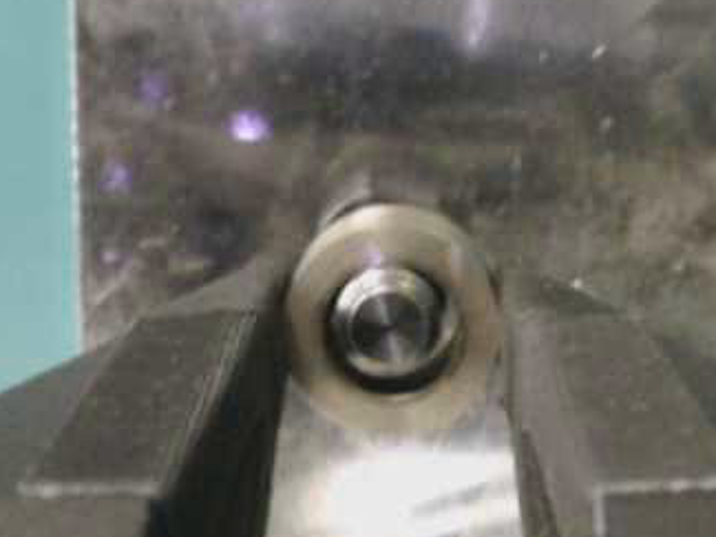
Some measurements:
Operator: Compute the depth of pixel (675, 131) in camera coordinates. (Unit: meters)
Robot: 0.203 meters
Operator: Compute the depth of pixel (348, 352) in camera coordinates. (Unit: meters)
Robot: 0.155 meters
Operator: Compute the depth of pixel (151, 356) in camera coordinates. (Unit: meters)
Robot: 0.119 meters
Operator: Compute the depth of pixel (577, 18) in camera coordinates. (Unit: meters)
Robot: 0.199 meters
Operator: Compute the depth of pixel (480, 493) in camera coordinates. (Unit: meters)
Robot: 0.215 meters
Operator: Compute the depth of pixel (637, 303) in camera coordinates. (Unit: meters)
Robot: 0.208 meters
